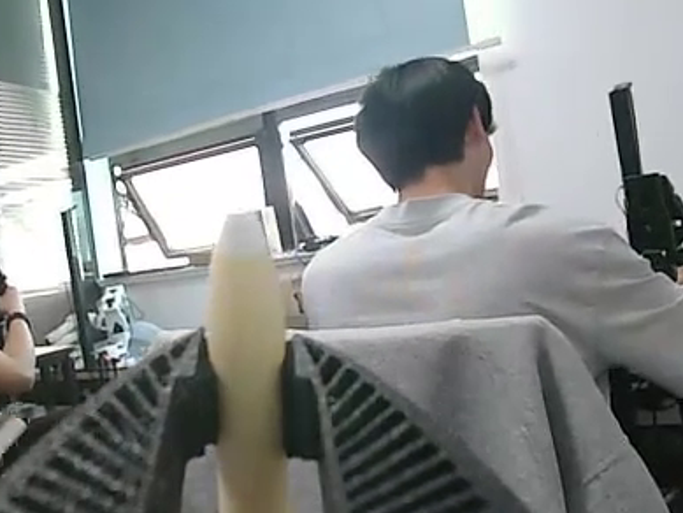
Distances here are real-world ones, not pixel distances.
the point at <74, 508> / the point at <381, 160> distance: 3.1 feet
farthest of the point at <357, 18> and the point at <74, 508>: The point at <357, 18>
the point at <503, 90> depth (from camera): 7.0 feet
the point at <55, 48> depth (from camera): 10.8 feet
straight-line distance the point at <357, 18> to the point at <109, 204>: 4.7 feet
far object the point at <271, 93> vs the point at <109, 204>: The point at <109, 204>
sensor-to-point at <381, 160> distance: 3.3 feet
